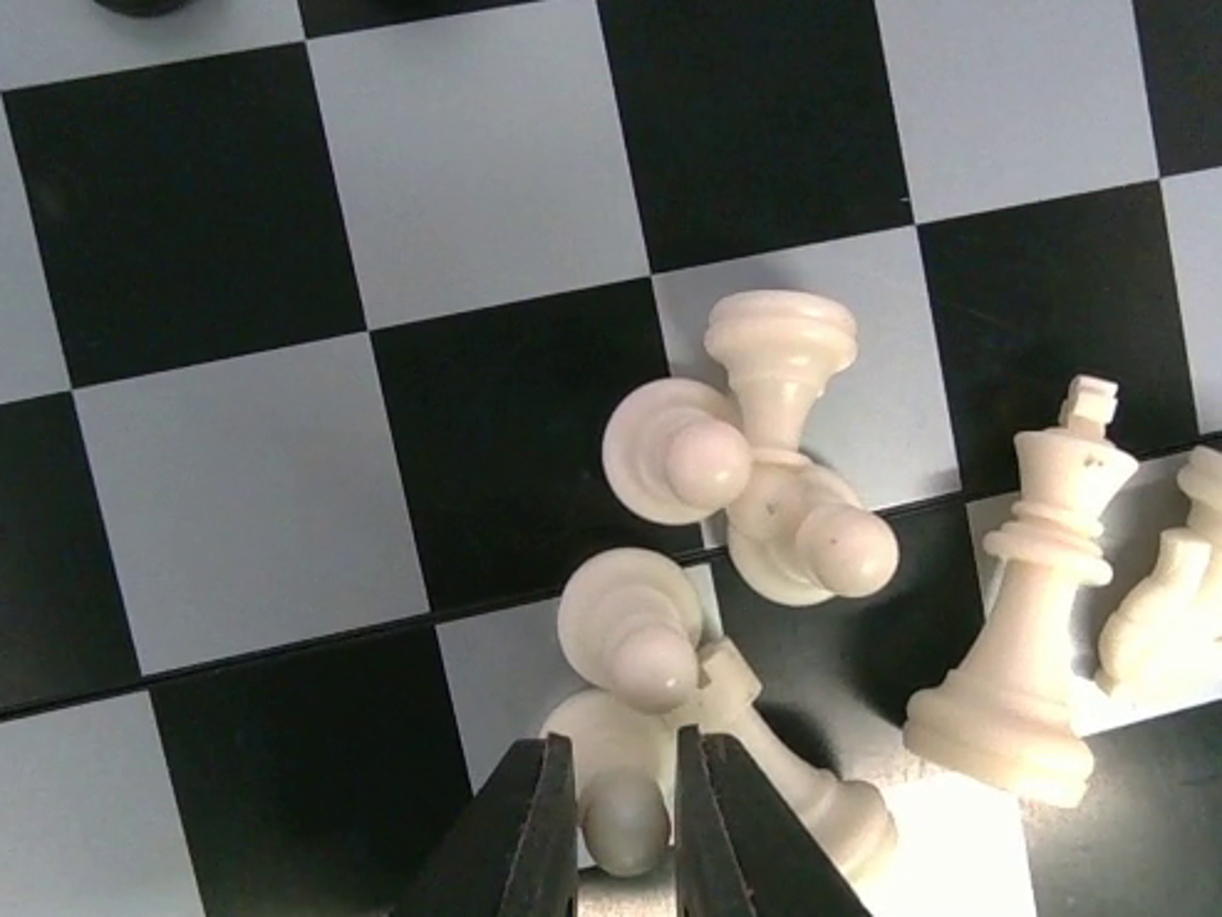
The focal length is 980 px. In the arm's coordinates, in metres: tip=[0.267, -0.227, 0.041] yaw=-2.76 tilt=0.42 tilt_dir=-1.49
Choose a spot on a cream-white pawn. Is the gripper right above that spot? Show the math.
Cream-white pawn: at (625, 752)
Going straight down, the gripper lands at: (628, 793)
Gap right in the image: about 0.000 m
Gap up in the image: about 0.001 m
Image right, in the arm's axes = (cos(yaw), sin(yaw)) = (cos(-2.76), sin(-2.76)) = (-0.928, -0.372)
Image up, in the arm's axes = (-sin(yaw), cos(yaw)) = (0.372, -0.928)
Move = gap right * image right + gap up * image up = 0.000 * (-0.928, -0.372) + 0.001 * (0.372, -0.928) = (0.000, -0.001) m
Goal = tip + move = (0.267, -0.227) + (0.000, -0.001) = (0.267, -0.228) m
Distance to move = sqrt(0.000^2 + (-0.001)^2) = 0.001 m
Lined up (within 0.02 m)? 0.001 < 0.02, so yes
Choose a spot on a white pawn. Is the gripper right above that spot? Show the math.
White pawn: at (630, 618)
Going straight down, the gripper lands at: (628, 793)
Gap right in the image: about 0.000 m
Gap up in the image: about 0.017 m
Image right, in the arm's axes = (cos(yaw), sin(yaw)) = (cos(-2.76), sin(-2.76)) = (-0.928, -0.372)
Image up, in the arm's axes = (-sin(yaw), cos(yaw)) = (0.372, -0.928)
Move = gap right * image right + gap up * image up = 0.000 * (-0.928, -0.372) + 0.017 * (0.372, -0.928) = (0.006, -0.016) m
Goal = tip + move = (0.267, -0.227) + (0.006, -0.016) = (0.273, -0.243) m
Distance to move = sqrt(0.006^2 + (-0.016)^2) = 0.017 m
Lined up (within 0.02 m)? 0.017 < 0.02, so yes
